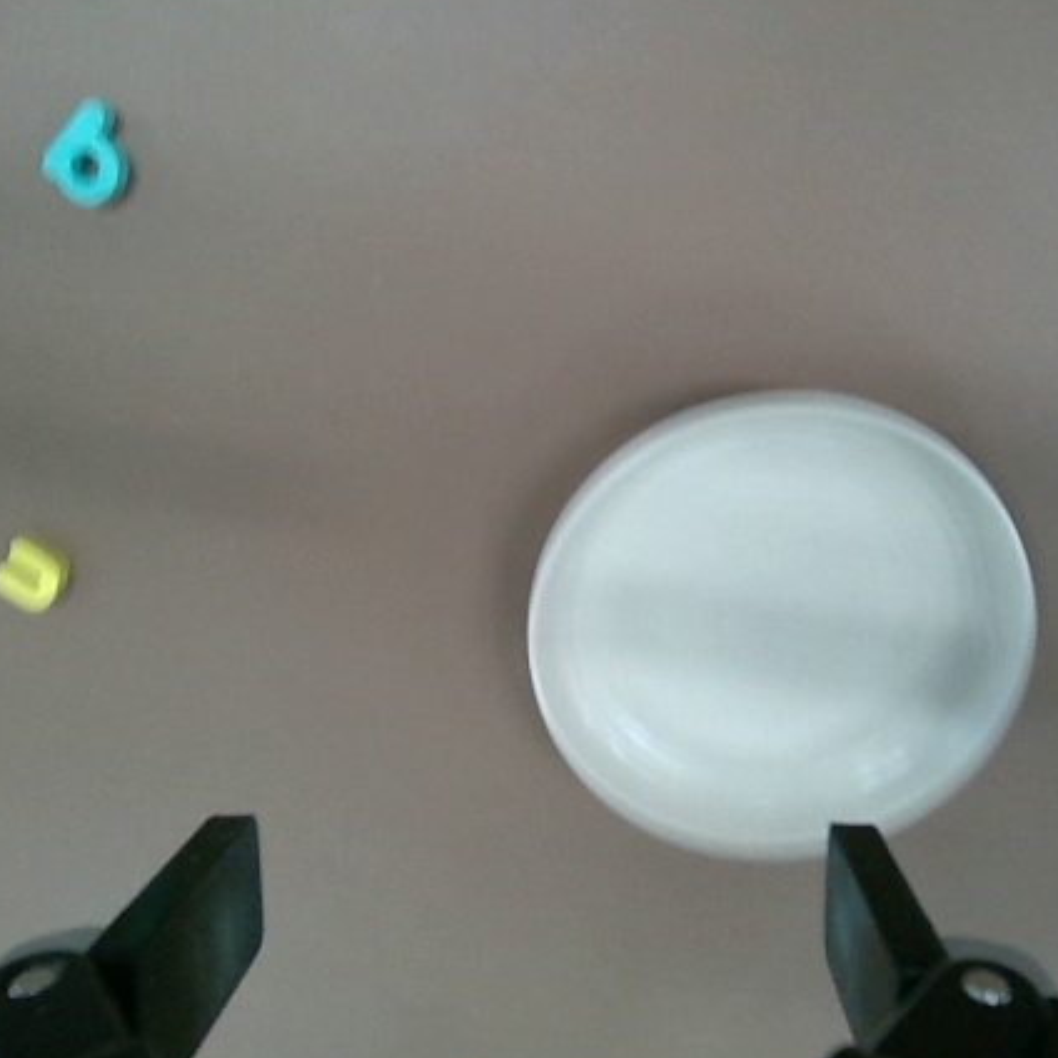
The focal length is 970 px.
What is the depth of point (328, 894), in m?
0.46
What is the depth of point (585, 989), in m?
0.47
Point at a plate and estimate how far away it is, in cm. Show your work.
Location: (784, 625)
Endpoints: (530, 625), (1034, 625)
Apparent size = 1034 - 530 = 504 px
Real size: about 19.7 cm
Distance from the camera = focal length * real size / apparent size = 970 * 19.7 / 504 = 37.9 cm
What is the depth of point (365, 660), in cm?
41.5
